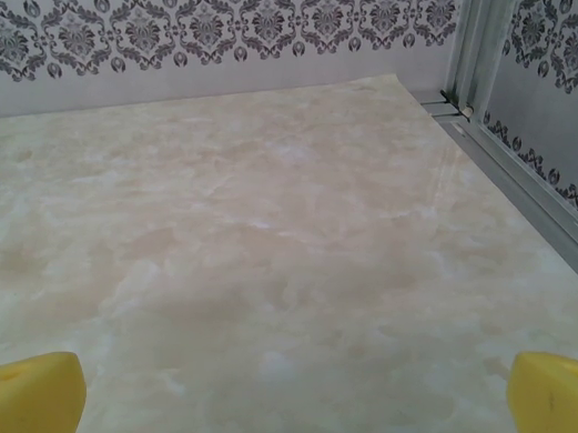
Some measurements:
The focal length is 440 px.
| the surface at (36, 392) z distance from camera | 0.079m |
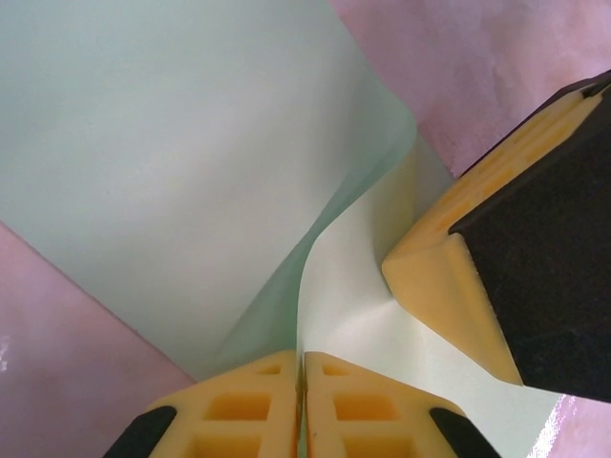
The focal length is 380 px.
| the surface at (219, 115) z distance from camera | 0.091m |
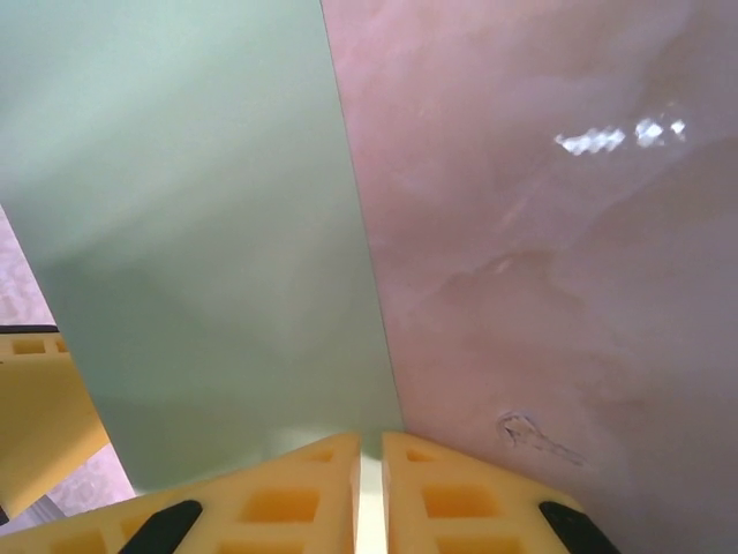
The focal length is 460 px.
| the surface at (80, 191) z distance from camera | 0.092m |
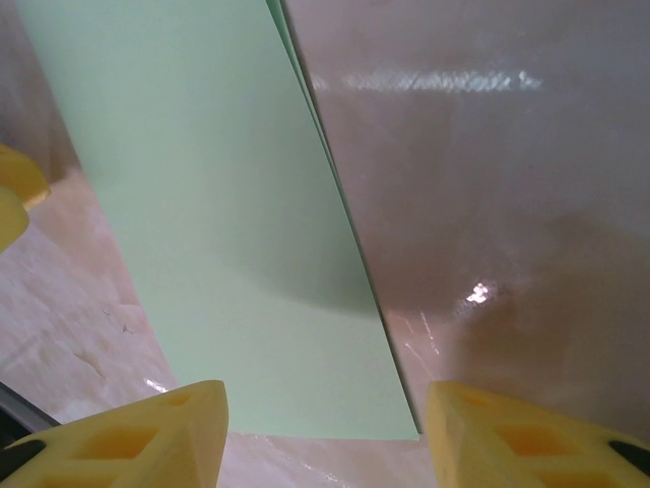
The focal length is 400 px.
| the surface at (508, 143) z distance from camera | 0.071m |
